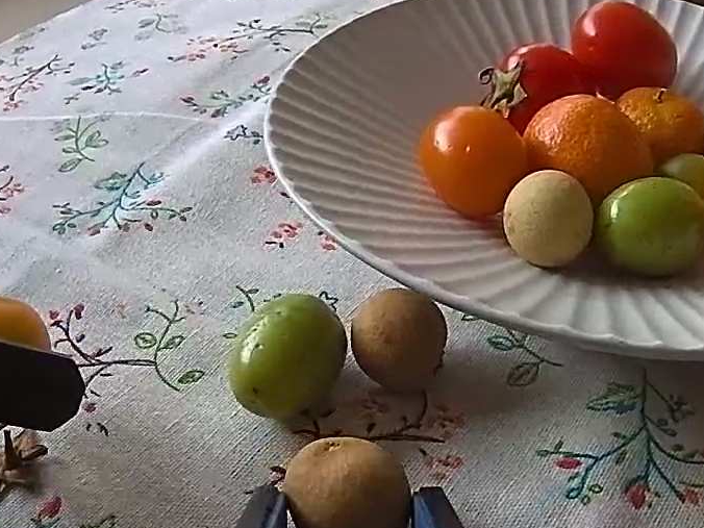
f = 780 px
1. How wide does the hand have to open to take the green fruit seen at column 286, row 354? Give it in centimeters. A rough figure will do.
3 cm
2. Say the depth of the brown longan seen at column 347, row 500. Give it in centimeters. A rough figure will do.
13 cm
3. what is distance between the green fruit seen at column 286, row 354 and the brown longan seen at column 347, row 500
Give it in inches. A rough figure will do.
2 in
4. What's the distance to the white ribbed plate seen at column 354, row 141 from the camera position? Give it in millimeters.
232 mm
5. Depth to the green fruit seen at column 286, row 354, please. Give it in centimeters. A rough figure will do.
18 cm
